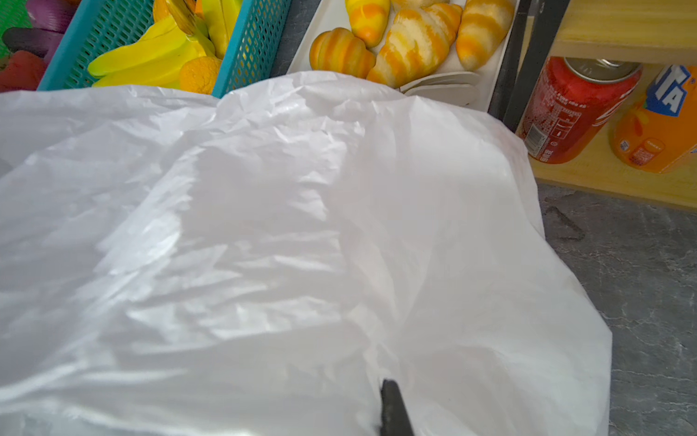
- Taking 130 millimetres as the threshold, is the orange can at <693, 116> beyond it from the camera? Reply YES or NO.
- YES
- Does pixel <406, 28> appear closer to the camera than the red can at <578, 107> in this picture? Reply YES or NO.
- NO
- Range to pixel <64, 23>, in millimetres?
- Roughly 571 millimetres
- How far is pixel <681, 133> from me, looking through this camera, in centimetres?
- Roughly 22.0 centimetres
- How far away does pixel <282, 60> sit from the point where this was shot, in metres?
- Roughly 0.459 metres
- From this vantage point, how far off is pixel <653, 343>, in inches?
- Roughly 9.8 inches
